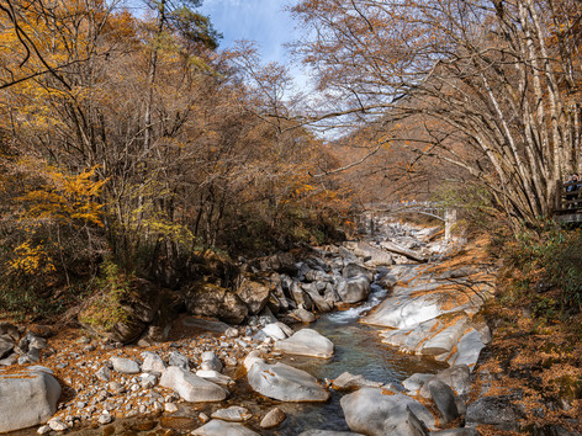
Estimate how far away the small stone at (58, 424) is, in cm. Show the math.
Opposite edges: (47, 424), (68, 424)
Physical size: about 29.6 cm
Apparent size = 68 - 47 = 21 px
Focal length: about 350 px
Depth = focal length * physical size / apparent size = 350 * 29.6 / 21 = 493.3 cm
